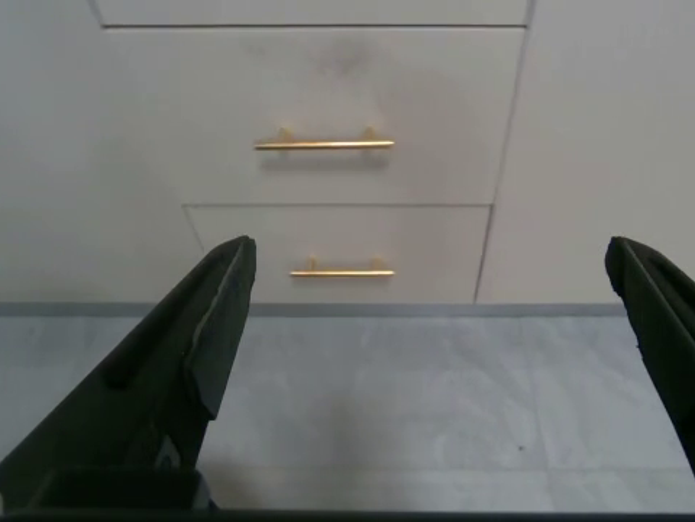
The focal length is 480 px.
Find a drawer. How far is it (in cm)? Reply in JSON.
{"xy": [235, 84], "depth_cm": 49.3}
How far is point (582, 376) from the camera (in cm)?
75.2
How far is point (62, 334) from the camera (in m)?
0.813
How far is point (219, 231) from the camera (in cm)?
67.1
